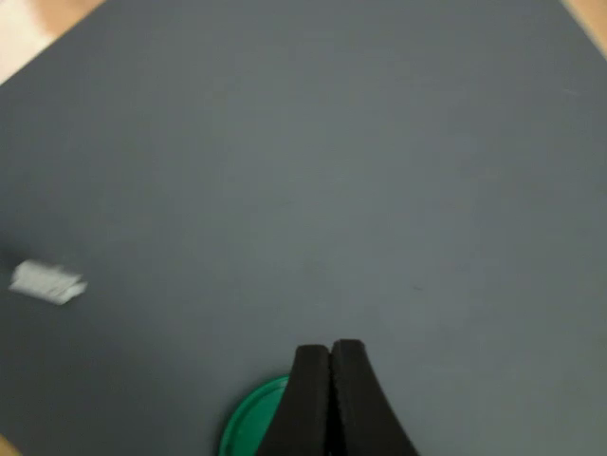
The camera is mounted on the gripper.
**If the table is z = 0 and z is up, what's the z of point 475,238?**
about 0.0 cm

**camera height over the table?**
about 30.8 cm

